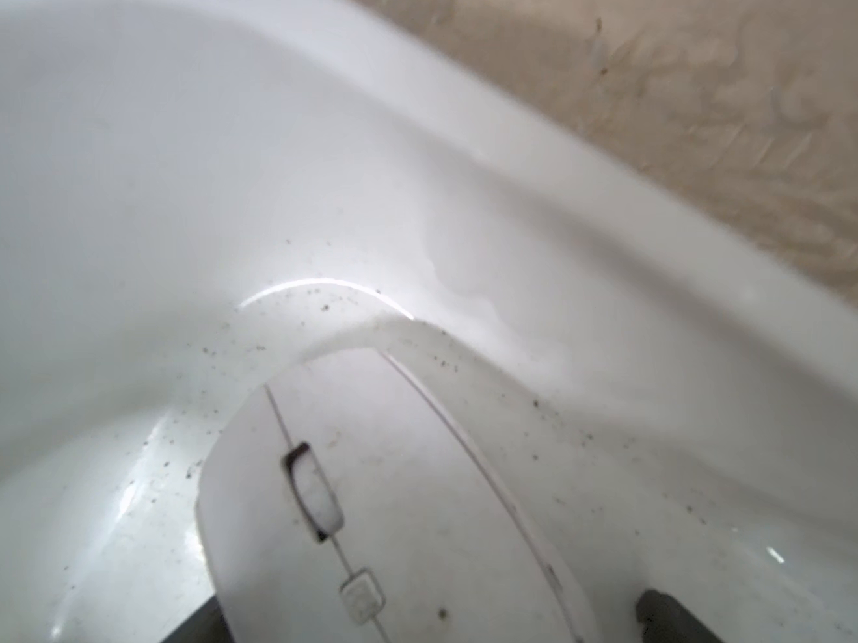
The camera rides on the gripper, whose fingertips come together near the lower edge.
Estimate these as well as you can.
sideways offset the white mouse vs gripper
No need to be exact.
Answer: left 5 mm
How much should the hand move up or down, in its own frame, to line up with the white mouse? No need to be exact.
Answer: up 24 mm
